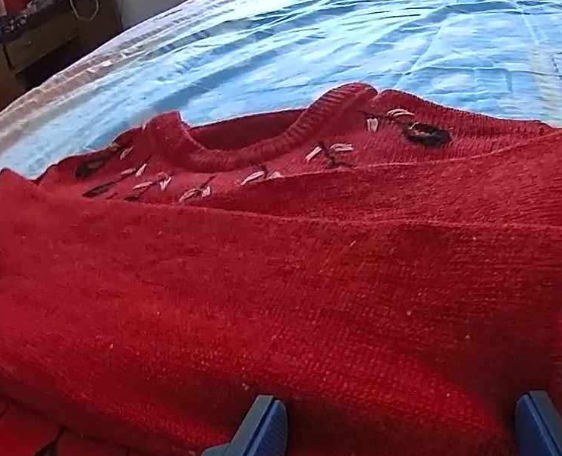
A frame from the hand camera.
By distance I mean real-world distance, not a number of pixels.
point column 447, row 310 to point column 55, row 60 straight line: 2.36 meters
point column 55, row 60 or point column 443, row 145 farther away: point column 55, row 60
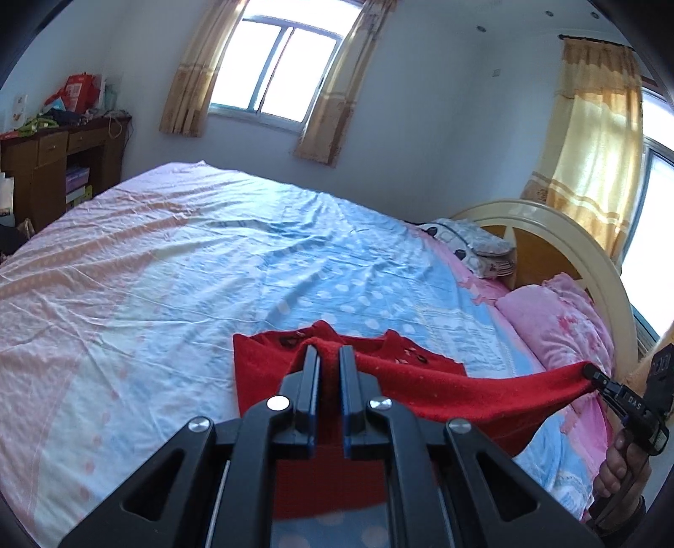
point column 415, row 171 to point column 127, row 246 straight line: 2.22 meters
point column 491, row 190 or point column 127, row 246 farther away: point column 491, row 190
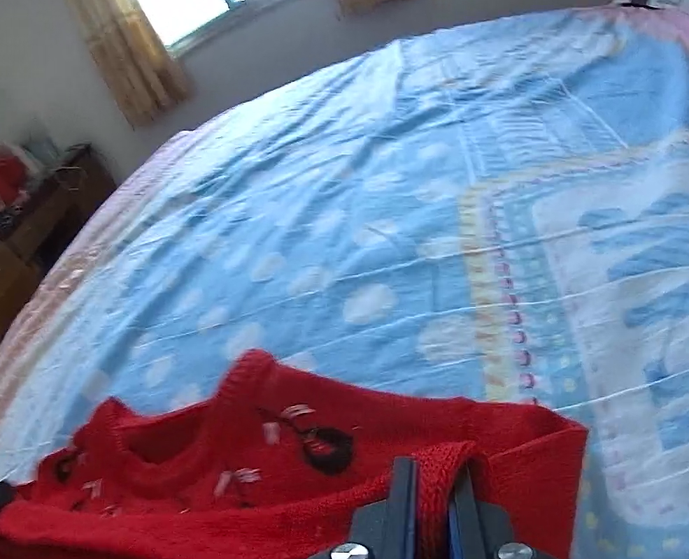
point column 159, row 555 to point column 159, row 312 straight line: 0.27 meters
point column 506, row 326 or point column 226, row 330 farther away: point column 226, row 330
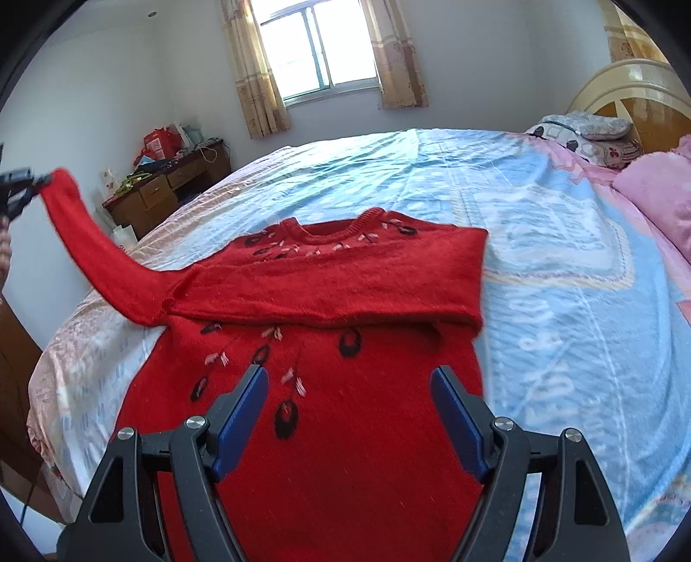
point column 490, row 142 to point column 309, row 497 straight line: 1.04 meters
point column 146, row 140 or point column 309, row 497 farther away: point column 146, row 140
